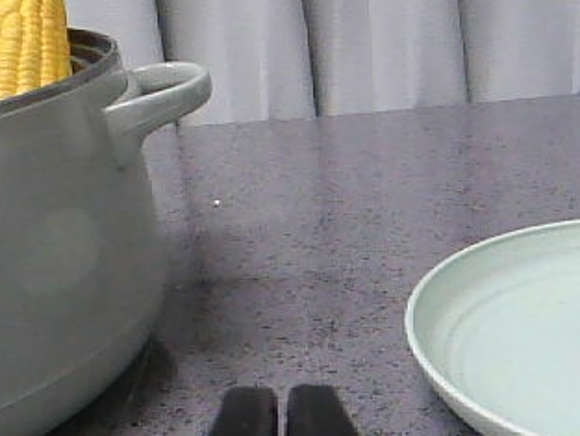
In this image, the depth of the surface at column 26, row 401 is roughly 31.5 cm.
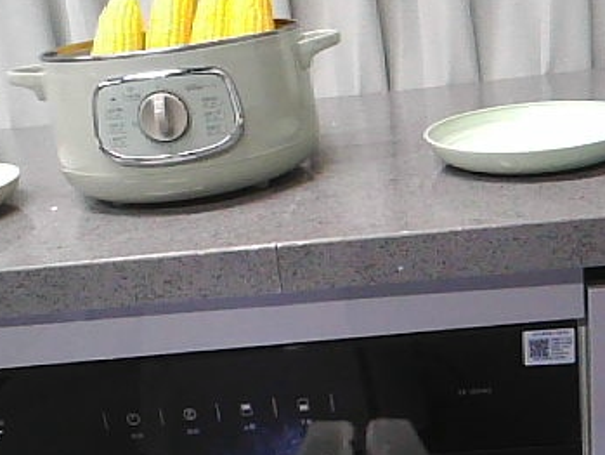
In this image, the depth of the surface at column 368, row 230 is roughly 64.2 cm.
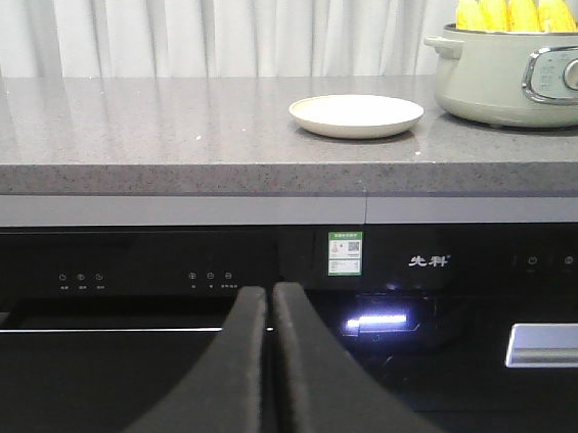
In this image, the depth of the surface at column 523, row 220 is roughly 66.3 cm.
